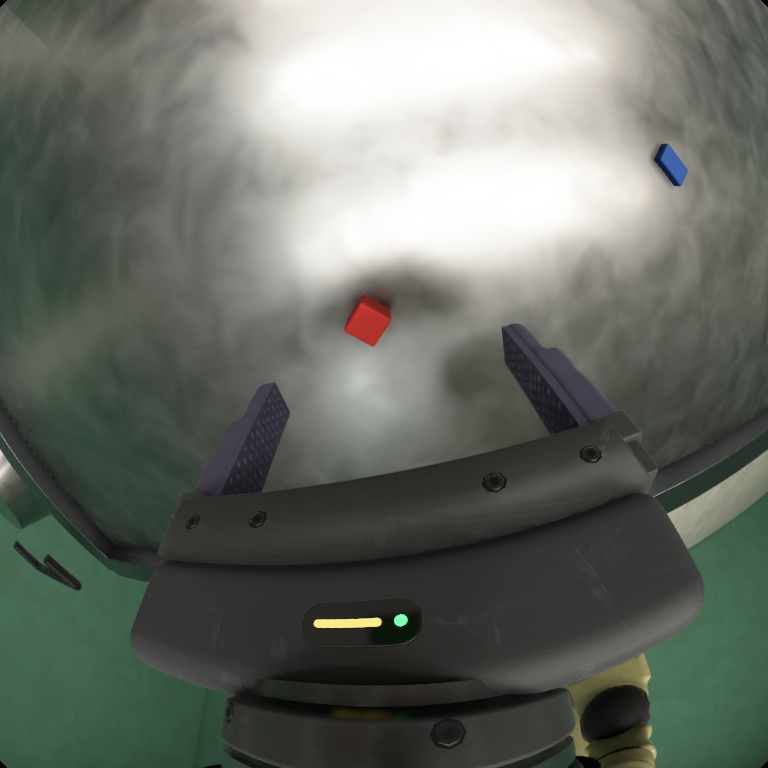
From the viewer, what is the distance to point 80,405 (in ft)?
0.904

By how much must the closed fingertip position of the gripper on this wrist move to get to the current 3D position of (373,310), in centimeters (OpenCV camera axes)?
(-0.9, -4.2, 5.3)

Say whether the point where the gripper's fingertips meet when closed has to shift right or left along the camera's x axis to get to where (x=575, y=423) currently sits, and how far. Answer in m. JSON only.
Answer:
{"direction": "right", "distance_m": 0.052}

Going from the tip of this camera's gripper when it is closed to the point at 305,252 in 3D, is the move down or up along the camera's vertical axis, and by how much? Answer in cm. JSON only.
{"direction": "up", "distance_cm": 8.5}

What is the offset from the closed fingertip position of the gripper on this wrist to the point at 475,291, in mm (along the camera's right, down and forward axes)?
(64, -61, 69)

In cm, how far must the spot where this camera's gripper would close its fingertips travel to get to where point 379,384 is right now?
10.9

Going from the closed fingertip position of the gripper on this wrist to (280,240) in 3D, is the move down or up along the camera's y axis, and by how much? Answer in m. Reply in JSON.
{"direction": "up", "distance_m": 0.094}

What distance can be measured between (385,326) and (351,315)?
2.4 centimetres

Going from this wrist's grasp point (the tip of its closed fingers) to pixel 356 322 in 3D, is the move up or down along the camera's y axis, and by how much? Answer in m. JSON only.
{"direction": "up", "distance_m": 0.035}

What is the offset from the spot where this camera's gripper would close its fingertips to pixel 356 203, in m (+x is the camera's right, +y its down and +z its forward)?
(-0.020, -0.113, 0.038)

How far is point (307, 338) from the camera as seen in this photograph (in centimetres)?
24.0

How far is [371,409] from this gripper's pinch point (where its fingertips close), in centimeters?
12.5

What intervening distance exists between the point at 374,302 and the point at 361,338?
0.090 ft

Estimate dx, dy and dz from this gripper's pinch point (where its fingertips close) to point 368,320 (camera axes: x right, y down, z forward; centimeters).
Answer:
(-1.2, -3.6, 5.6)

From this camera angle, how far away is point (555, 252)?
0.204 metres

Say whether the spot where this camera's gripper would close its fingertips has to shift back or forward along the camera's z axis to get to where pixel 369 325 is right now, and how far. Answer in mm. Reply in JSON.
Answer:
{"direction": "forward", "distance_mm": 58}

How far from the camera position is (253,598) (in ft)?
0.150

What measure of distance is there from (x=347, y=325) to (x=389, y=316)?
28 mm

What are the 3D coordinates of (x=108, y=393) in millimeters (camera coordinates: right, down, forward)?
(-303, 10, 266)

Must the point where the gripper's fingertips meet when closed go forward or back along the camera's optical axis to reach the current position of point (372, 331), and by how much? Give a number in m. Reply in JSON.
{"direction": "forward", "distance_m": 0.060}
